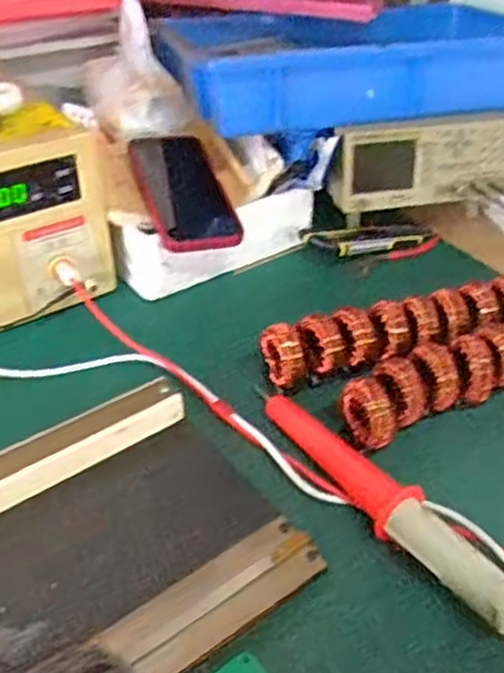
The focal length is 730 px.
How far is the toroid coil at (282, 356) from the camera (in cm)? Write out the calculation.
Edge pixels: (274, 323), (292, 388)
True span ≈ 5.6 cm
Span in the image = √((292 − 274)² + (388 − 323)²) = 67 px
Distance = focal length × true span ÷ span in the image = 730 × 5.6 ÷ 67 = 61.0 cm
